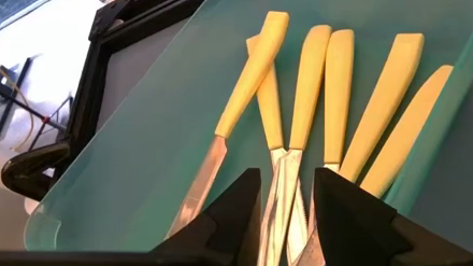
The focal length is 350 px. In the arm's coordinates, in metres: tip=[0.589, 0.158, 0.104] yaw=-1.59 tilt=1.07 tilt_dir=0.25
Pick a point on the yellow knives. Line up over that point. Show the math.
Yellow knives: pixel (330, 107)
Where the gripper would land: (356, 263)
Gap right in the image ≈ 0.003 m
Gap up in the image ≈ 0.095 m
Image right, in the arm's axes = (cos(yaw), sin(yaw)) = (cos(-1.59), sin(-1.59)) = (-0.019, -1.000)
Image up, in the arm's axes = (-sin(yaw), cos(yaw)) = (1.000, -0.019)
Move = gap right * image right + gap up * image up = 0.003 * (-0.019, -1.000) + 0.095 * (1.000, -0.019) = (0.095, -0.005) m
Goal = tip + move = (0.589, 0.158) + (0.095, -0.005) = (0.684, 0.153) m
Length of the move = sqrt(0.095^2 + (-0.005)^2) = 0.095 m
Lined up to begin with (within 0.02 m)? 0.095 >= 0.02, so no
